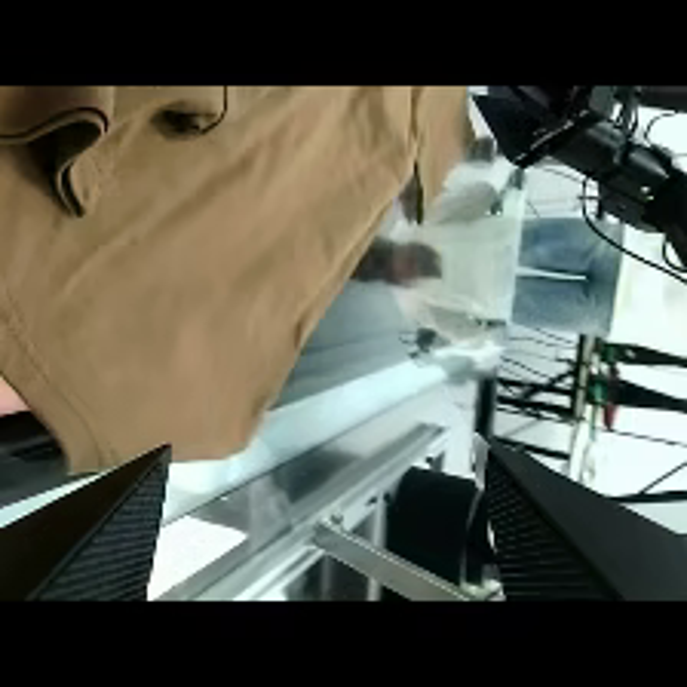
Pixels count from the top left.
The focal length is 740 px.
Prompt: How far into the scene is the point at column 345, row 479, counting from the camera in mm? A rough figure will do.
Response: 584 mm

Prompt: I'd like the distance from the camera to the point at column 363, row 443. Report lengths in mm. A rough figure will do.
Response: 620 mm

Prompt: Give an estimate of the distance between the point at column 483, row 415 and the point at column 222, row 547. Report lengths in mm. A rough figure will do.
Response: 694 mm

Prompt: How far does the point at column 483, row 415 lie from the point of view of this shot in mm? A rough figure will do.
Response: 1056 mm

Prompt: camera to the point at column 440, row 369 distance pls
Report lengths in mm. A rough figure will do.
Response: 813 mm

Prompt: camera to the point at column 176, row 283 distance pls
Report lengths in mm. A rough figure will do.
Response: 341 mm

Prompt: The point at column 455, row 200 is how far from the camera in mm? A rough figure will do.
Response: 780 mm

